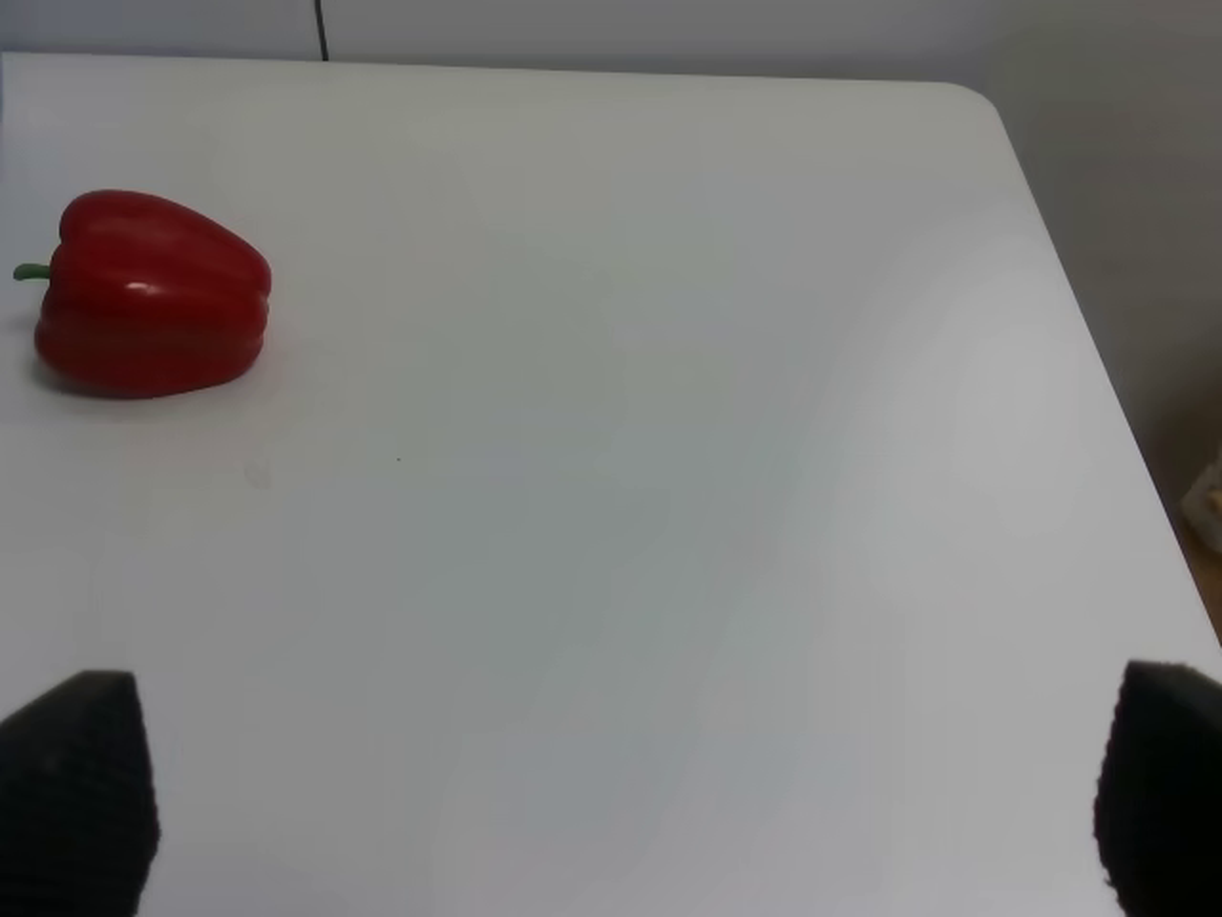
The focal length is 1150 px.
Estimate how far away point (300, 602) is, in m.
0.438
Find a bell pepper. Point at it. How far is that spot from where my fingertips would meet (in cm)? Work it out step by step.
Where the fingertips would meet: pixel (651, 761), depth: about 12.0 cm
Bell pepper: pixel (151, 291), depth: about 45.5 cm
Ahead = object depth - fingertip depth = 45.5 - 12.0 = 33.5 cm
Right of the fingertips: about -18.3 cm
Down from the fingertips: about -9.9 cm
Total distance = sqrt(ahead^2 + right^2 + down^2) = sqrt(33.5^2 + (-18.3)^2 + (-9.9)^2) = 39.4 cm
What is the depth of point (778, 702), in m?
0.424
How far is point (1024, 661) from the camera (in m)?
0.441
